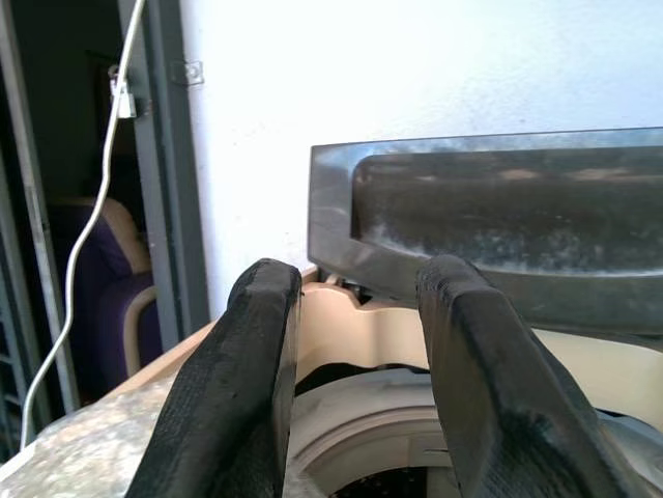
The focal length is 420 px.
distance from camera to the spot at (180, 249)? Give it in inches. 29.9 in
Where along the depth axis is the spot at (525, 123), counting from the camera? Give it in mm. 552 mm
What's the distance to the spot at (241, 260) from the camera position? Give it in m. 0.778 m
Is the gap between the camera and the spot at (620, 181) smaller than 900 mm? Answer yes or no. Yes
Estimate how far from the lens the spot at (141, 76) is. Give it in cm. 74.7 cm
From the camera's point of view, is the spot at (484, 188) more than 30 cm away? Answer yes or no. Yes
